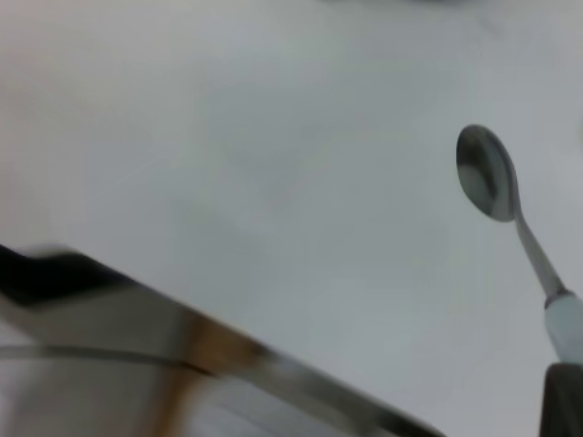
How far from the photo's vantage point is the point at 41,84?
0.570m

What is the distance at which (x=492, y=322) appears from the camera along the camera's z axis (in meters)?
0.445

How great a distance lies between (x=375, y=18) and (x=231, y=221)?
16.2 cm

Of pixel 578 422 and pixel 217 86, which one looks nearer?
pixel 578 422

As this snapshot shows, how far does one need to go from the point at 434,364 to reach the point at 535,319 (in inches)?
2.68

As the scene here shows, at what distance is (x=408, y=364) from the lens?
1.551 feet

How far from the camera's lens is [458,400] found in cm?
46.2

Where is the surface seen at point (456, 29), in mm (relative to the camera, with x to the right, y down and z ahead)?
(92, -106, 427)

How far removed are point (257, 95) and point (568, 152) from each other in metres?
0.193

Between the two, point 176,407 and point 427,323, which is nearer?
point 427,323

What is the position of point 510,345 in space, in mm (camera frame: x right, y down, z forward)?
(126, 73, 442)

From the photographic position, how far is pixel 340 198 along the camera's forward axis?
47.6cm

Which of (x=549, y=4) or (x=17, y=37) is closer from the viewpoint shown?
(x=549, y=4)

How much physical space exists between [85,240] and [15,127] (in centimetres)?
10.1

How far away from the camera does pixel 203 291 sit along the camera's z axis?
532 mm

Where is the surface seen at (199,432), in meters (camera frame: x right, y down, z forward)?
(-0.105, 0.245, 0.893)

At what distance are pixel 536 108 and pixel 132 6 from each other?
27.7 centimetres

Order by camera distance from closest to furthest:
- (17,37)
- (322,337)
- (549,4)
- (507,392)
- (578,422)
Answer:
(578,422) < (549,4) < (507,392) < (322,337) < (17,37)

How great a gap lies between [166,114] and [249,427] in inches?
17.76

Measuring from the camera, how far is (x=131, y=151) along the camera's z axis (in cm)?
54.2

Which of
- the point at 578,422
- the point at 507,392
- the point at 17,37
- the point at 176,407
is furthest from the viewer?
the point at 176,407

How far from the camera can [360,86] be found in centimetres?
45.8

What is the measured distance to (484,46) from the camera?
421 mm
